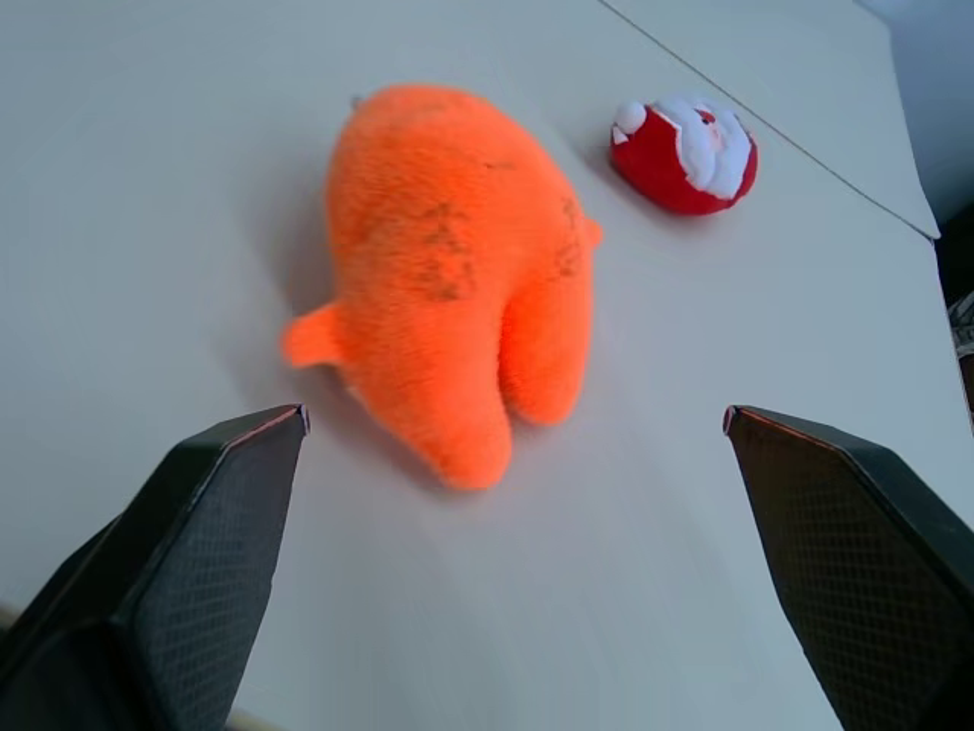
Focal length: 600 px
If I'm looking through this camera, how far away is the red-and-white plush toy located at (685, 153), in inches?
About 10.2 in.
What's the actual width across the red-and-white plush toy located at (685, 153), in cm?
About 4.9 cm.
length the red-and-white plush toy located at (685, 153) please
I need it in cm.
About 6.9 cm.
